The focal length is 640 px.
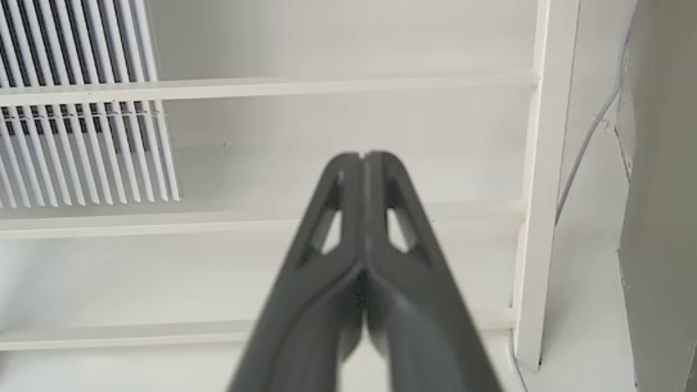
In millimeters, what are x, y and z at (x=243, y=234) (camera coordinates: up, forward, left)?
(-60, 1045, 168)

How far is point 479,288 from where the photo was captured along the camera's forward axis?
1006 mm

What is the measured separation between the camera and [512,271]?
101.6cm

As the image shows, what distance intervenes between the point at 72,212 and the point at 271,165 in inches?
12.64

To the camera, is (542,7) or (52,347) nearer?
(542,7)

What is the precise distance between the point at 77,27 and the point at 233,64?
0.907 feet

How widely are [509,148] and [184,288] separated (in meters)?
0.583

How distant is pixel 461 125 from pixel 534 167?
25.1 cm

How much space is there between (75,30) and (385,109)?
48.7 centimetres

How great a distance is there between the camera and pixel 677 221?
827 millimetres

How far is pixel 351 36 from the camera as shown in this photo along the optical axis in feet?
3.263

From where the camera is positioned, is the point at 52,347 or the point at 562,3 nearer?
the point at 562,3

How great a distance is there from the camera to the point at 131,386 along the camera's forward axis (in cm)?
103.3

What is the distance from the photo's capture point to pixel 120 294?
3.358 feet

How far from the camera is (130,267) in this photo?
1.033m

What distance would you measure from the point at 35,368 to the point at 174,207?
0.341 m

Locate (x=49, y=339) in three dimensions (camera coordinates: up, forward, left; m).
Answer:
(-0.223, 1.007, 0.464)

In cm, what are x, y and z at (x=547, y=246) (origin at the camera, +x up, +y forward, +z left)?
(-6.7, 88.6, -27.7)

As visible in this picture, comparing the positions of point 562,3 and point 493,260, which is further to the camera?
point 493,260

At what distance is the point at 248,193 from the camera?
106.6cm

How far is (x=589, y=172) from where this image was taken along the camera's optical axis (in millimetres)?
1065
